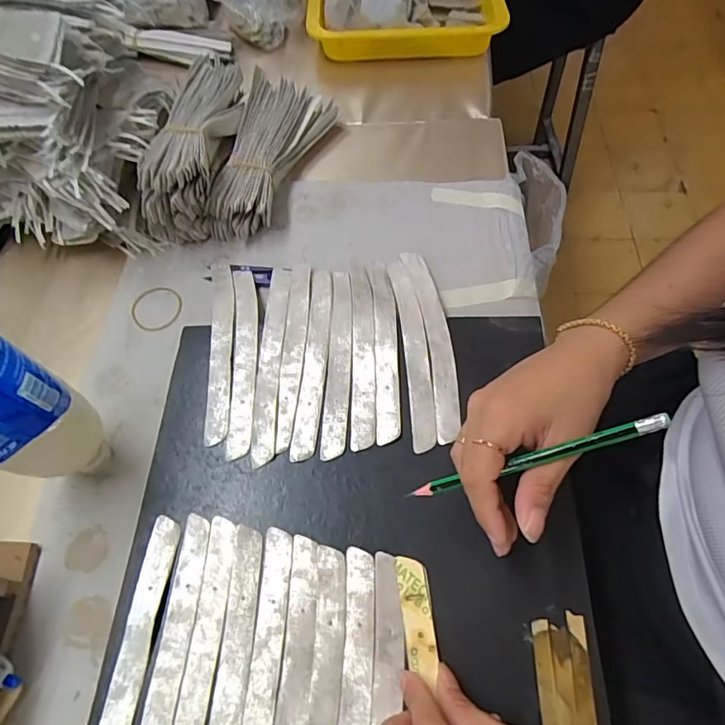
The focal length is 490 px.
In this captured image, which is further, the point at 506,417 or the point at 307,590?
the point at 307,590

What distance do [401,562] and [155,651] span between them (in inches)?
6.43

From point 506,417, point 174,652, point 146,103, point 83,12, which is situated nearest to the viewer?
point 506,417

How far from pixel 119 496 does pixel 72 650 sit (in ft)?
0.336

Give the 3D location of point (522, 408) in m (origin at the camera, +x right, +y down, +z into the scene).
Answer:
(0.089, 0.026, 0.272)

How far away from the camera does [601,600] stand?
369 mm

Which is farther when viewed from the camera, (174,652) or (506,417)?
(174,652)

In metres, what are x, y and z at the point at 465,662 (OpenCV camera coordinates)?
(0.062, 0.182, 0.293)

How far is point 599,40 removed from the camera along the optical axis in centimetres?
105.4

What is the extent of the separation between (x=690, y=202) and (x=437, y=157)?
1.299m

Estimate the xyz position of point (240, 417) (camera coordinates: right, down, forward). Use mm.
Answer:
(-94, 42, 375)

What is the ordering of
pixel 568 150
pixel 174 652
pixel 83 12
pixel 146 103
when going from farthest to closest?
pixel 568 150, pixel 146 103, pixel 83 12, pixel 174 652

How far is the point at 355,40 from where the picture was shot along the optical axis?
0.611 meters

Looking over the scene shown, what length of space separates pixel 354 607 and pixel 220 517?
0.110 metres

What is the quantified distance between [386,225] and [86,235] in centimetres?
28.8

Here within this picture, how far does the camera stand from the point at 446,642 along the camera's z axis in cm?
29.8

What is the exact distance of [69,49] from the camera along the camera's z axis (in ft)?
1.317

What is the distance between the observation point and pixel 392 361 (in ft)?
1.288

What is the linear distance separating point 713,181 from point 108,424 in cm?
179.1

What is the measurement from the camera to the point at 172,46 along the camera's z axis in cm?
63.3

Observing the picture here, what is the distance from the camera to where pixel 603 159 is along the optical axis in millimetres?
1566

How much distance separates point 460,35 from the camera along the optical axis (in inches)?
23.79

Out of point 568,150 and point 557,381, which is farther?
point 568,150
